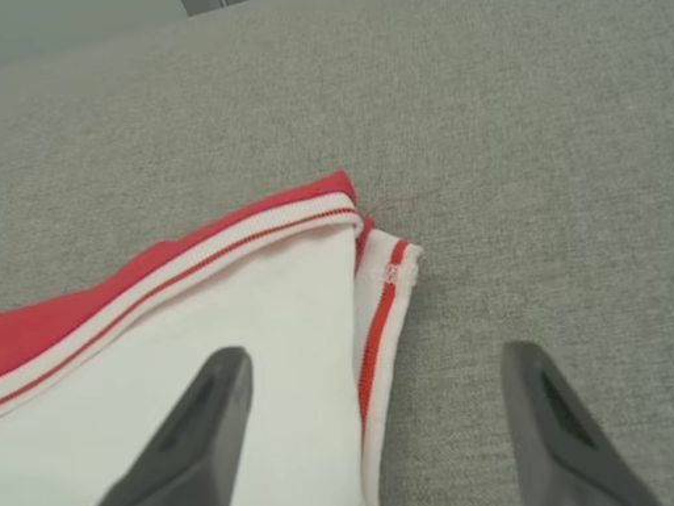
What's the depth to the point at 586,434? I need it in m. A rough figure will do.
Roughly 0.08 meters from the viewpoint.
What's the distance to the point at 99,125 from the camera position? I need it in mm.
302 millimeters from the camera.
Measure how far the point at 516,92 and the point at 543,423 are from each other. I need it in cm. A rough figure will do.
roughly 17 centimeters
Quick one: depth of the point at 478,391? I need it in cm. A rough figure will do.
It's about 16 centimeters away.
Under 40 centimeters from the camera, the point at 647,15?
yes
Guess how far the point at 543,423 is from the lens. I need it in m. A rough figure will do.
It's about 0.09 meters away.
